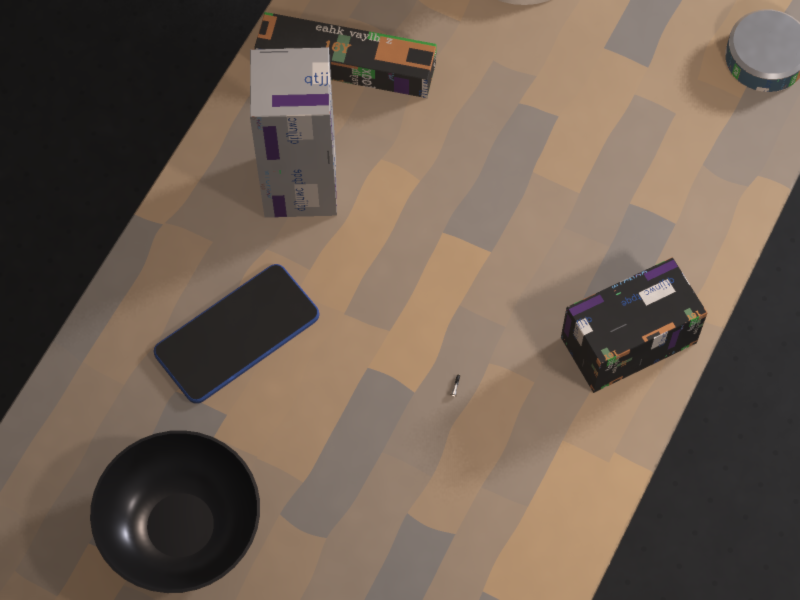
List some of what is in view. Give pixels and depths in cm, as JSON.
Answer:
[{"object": "box", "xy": [633, 324], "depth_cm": 182.4}, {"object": "can", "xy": [765, 50], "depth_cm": 199.6}]

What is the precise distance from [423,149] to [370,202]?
8.2cm

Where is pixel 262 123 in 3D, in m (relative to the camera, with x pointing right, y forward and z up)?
(-0.127, 1.779, 0.164)

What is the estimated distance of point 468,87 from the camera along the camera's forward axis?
2018 millimetres

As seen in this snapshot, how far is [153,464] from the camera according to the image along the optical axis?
1826 mm

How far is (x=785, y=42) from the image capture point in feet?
6.560

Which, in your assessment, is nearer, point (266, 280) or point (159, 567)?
point (159, 567)

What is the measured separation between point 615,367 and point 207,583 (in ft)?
1.435

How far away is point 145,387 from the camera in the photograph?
1.879 metres

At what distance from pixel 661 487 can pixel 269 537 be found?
81.8cm

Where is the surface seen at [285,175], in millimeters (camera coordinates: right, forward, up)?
(-112, 1873, 121)

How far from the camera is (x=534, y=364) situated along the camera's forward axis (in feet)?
6.197

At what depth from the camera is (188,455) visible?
1.826 meters

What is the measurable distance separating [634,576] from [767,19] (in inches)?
30.74

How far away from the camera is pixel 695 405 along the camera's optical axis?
2.537 metres

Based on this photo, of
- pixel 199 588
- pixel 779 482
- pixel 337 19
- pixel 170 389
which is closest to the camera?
pixel 199 588

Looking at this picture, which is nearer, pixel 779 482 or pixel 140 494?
pixel 140 494

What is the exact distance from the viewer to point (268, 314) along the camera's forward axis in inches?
74.89
